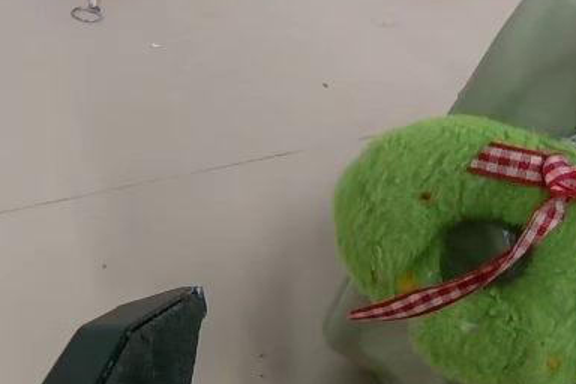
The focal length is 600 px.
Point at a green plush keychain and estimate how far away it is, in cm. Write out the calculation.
Pixel: (443, 191)
Edge pixels: (454, 380), (510, 126)
Size in the image = √((510 - 454)² + (380 - 126)²) = 260 px
Real size ≈ 6.0 cm
Distance from the camera = focal length · real size / size in the image = 600 · 6.0 / 260 = 13.8 cm
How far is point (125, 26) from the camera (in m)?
0.361
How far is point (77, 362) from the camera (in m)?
0.071
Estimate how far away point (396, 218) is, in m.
0.135
